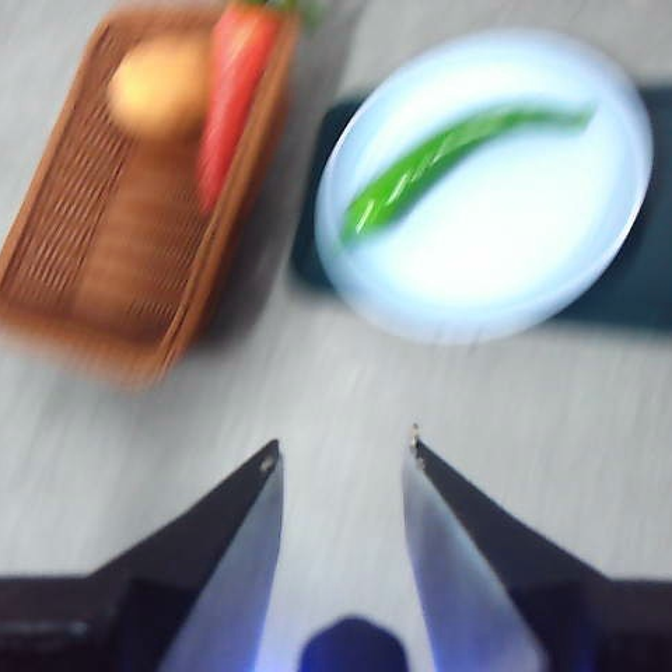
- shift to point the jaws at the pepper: right by 3.7 centimetres, up by 1.7 centimetres
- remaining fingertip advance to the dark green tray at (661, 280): 23.5 centimetres
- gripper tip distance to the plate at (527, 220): 30.4 centimetres
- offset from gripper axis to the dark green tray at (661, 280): right by 17.6 centimetres, down by 2.8 centimetres
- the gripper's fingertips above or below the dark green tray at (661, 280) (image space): below
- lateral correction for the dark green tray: right
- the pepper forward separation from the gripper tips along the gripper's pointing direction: 30.2 centimetres
